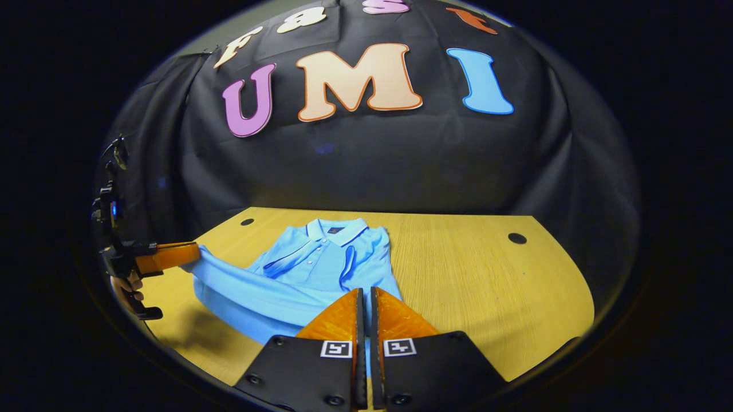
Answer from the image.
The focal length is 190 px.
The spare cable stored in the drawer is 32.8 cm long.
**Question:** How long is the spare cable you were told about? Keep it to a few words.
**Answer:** 32.8 cm

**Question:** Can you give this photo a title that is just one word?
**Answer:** Laundry

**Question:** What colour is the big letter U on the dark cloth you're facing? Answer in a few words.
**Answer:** Purple or pinkish purple

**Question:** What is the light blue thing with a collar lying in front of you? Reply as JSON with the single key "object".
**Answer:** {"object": "polo shirt"}

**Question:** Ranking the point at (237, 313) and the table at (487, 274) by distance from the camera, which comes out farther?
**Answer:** table at (487, 274)

